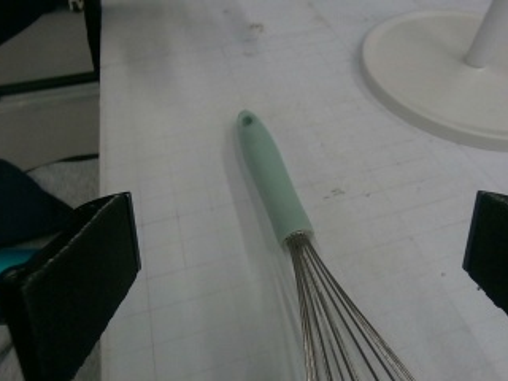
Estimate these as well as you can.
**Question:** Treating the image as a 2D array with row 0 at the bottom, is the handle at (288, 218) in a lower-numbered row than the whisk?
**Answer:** no

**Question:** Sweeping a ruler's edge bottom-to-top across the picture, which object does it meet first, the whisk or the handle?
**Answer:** the whisk

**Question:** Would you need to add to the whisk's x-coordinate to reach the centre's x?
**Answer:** no

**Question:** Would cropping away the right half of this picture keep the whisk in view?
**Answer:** no

